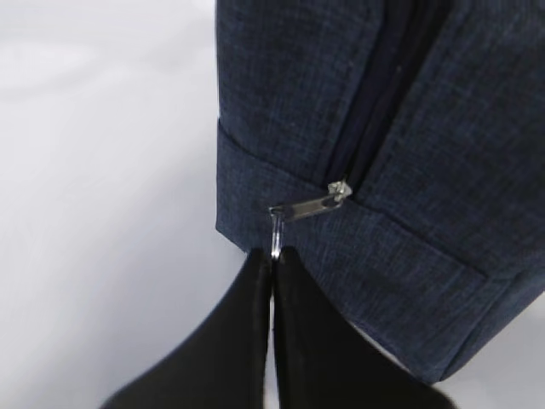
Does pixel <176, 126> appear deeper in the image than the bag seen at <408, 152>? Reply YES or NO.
YES
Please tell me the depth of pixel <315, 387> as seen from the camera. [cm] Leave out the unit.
6.0
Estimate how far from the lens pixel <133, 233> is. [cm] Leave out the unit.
23.5
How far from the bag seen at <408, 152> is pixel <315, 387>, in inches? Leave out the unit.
2.4
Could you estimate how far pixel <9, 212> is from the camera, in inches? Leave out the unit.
9.9
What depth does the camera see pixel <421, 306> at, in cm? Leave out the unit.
13.7
